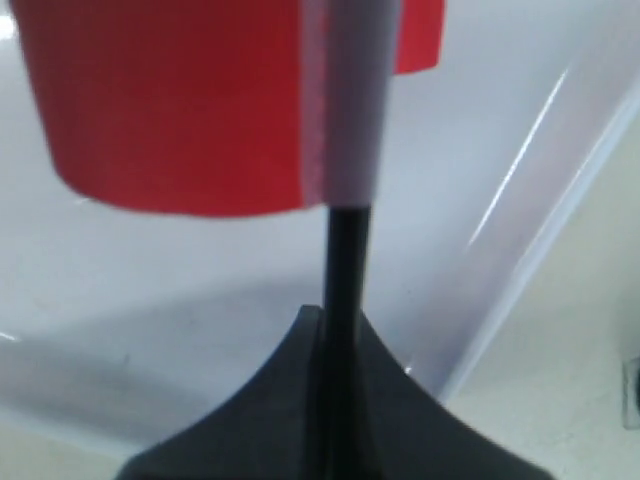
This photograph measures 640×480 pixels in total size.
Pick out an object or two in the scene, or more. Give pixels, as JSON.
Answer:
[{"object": "red cloth", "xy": [180, 100]}]

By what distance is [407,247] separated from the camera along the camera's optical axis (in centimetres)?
14.9

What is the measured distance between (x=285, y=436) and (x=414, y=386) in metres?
0.027

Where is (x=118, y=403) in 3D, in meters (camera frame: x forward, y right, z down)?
(0.143, -0.057, 0.052)

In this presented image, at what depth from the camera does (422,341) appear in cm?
16.0

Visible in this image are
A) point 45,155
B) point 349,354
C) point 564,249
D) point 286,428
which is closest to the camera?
point 286,428

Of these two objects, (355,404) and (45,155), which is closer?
(355,404)

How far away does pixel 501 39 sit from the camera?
0.137 metres

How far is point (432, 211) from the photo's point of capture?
14.8 cm

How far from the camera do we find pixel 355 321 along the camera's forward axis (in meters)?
0.108

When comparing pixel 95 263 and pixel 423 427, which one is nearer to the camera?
pixel 423 427

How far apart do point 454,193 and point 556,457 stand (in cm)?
11.9

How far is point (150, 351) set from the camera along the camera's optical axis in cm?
14.1

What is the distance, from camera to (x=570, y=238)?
16.3 centimetres

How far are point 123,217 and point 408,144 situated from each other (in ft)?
0.262

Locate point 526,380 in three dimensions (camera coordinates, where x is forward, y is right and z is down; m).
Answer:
(0.175, 0.073, 0.056)

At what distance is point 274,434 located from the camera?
2.52 inches

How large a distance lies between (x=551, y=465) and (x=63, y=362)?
177mm
